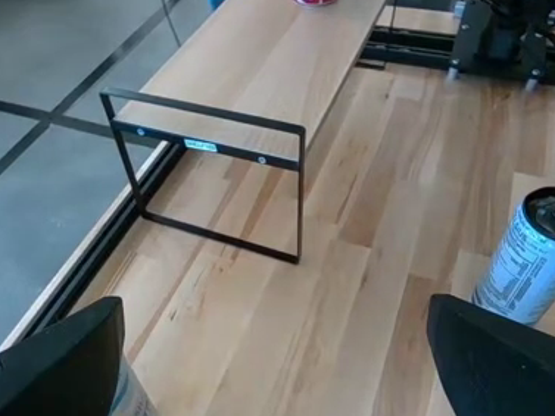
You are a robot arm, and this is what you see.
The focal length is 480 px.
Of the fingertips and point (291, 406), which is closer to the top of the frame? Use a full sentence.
The fingertips are nearer the top of the frame than point (291, 406).
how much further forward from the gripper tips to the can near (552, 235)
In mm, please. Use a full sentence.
Along the gripper's pointing direction, the can near (552, 235) lies ahead of the fingertips by 212 mm.
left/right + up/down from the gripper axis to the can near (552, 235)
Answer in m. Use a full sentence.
To center the can near (552, 235) on the tool axis, the gripper moves 0.209 m right and 0.055 m down.
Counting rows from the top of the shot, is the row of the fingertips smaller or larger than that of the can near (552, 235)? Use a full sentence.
The row number is larger for the fingertips.
